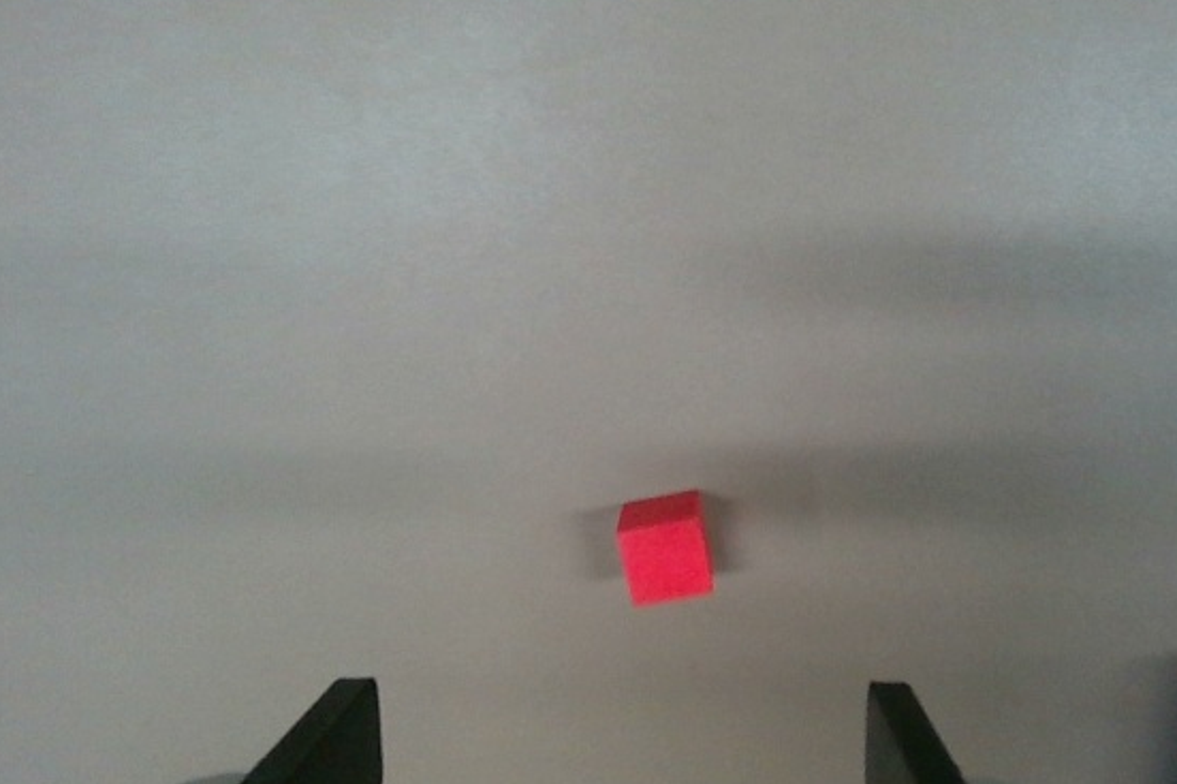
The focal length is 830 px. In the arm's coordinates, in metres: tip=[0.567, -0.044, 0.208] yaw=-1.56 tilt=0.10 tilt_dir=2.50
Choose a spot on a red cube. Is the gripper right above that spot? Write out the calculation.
Red cube: at (663, 541)
Spot straight below the gripper: (677, 506)
Error right in the image ≈ -0.006 m
Error up in the image ≈ -0.013 m
Image right, in the arm's axes = (cos(yaw), sin(yaw)) = (cos(-1.56), sin(-1.56)) = (0.011, -1.000)
Image up, in the arm's axes = (-sin(yaw), cos(yaw)) = (1.000, 0.011)
Move = error right × image right + error up × image up = -0.006 × (0.011, -1.000) + (-0.013) × (1.000, 0.011) = (-0.013, 0.006) m
Target = tip + move = (0.567, -0.044) + (-0.013, 0.006) = (0.554, -0.038) m
Distance to move = √((-0.013)² + 0.006²) = 0.014 m
Lined up (within 0.02 m)? 0.014 < 0.02, so yes
